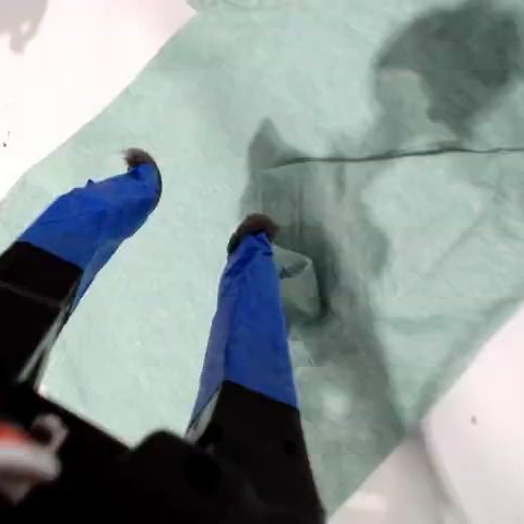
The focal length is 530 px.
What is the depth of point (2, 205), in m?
0.366
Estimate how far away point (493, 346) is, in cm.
24.4
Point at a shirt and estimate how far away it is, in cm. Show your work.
Pixel: (343, 218)
Edges: (166, 42), (469, 357)
Apparent size = sqrt((469 - 166)^2 + (357 - 42)^2) = 437 px
True size: about 21.9 cm
Depth = focal length * true size / apparent size = 530 * 21.9 / 437 = 26.6 cm
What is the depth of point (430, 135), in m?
0.234
